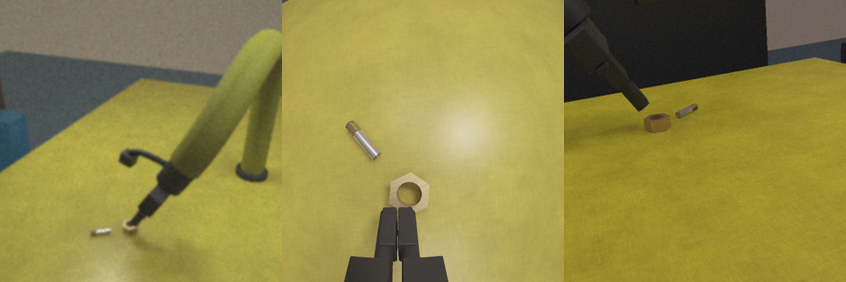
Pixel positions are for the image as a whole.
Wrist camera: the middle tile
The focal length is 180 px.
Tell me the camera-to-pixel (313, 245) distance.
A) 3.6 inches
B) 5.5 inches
B
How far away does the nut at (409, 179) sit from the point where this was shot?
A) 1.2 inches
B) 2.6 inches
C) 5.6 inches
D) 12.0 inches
C
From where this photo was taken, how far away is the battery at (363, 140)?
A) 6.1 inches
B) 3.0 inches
A
